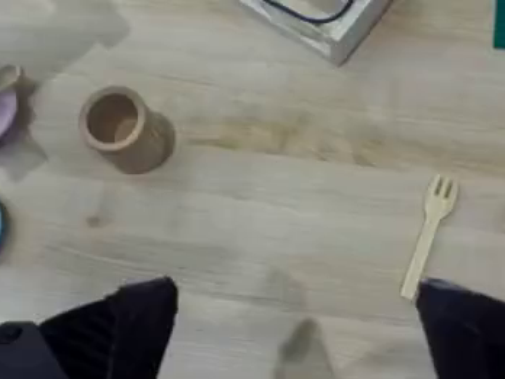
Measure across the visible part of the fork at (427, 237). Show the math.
True span ≈ 11.2 cm
Edges: (407, 298), (447, 179)
Span in pixels = sqrt((447 - 407)^2 + (298 - 179)^2) = 126 px
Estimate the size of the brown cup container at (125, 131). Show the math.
True span ≈ 8.0 cm
Edges: (89, 99), (163, 162)
Span in pixels = sqrt((163 - 89)^2 + (162 - 99)^2) = 97 px
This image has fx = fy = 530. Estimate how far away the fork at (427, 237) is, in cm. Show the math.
Depth = focal length * true span / span in pixels = 530 * 11.2 / 126 = 47.1 cm
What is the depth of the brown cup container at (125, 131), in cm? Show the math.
Depth = focal length * true span / span in pixels = 530 * 8.0 / 97 = 43.7 cm
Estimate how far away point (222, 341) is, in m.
0.455
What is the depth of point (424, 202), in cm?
46.4
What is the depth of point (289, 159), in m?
0.482
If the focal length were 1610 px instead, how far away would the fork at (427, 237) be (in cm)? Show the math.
Depth = focal length * true span / span in pixels = 1610 * 11.2 / 126 = 143.1 cm
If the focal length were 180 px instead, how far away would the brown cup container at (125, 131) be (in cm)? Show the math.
Depth = focal length * true span / span in pixels = 180 * 8.0 / 97 = 14.8 cm
